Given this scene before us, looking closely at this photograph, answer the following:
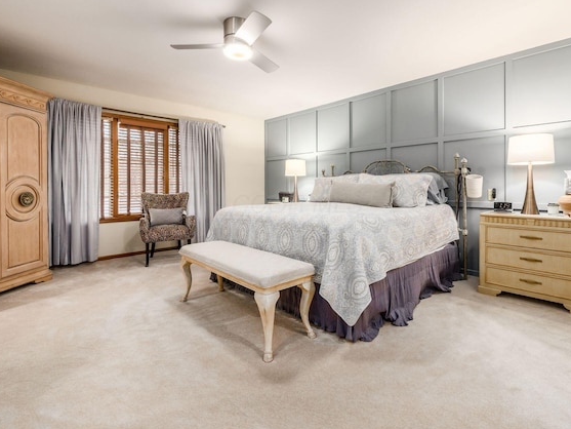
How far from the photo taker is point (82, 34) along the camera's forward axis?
9.74 feet

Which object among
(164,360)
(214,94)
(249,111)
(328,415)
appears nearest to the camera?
(328,415)

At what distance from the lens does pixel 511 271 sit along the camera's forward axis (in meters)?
2.88

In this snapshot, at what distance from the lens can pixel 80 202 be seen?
449cm

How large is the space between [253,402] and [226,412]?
0.14 meters

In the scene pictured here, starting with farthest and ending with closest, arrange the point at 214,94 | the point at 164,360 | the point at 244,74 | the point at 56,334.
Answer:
the point at 214,94, the point at 244,74, the point at 56,334, the point at 164,360

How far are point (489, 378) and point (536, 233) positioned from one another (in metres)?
1.71

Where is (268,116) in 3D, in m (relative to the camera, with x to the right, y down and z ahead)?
(-0.36, -2.08, 6.35)

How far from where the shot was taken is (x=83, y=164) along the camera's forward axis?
449cm

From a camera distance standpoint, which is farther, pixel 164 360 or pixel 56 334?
pixel 56 334

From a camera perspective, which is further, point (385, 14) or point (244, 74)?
point (244, 74)

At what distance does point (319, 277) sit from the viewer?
226cm

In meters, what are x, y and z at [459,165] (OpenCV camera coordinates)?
(2.20, -0.62, 3.70)

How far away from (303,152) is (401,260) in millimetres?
3725

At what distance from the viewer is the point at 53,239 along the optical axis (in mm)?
4285

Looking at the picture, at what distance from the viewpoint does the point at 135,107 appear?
198 inches

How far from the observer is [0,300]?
3074 millimetres

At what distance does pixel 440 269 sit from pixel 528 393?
5.68 ft

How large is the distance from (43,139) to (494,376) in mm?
4784

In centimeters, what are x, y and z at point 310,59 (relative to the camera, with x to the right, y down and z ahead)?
(29, -183, 348)

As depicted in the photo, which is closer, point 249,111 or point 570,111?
point 570,111

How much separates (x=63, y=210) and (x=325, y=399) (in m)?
4.44

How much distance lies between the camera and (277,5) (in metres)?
2.43
